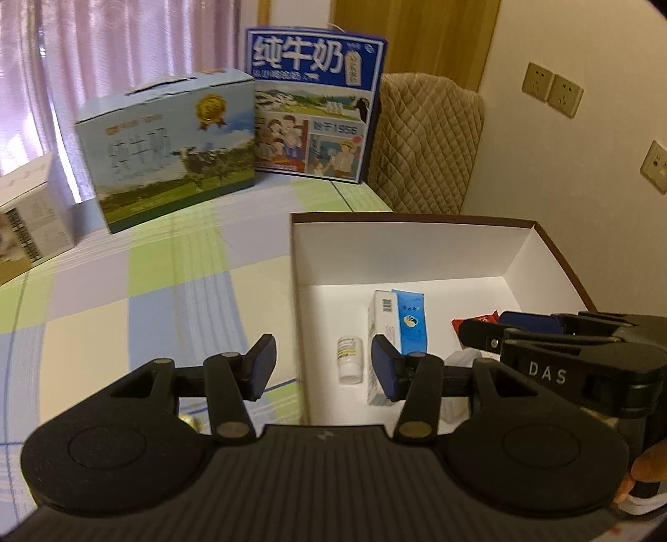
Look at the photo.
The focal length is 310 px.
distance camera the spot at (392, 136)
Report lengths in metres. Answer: ~0.651 m
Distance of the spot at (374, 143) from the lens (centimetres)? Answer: ~64.0 cm
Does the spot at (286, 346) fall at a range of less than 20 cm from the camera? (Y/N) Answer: N
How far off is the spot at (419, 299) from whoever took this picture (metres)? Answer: ~0.399 m
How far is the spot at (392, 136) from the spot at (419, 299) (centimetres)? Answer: ~42.1 cm
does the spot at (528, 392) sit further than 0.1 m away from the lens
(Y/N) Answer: N
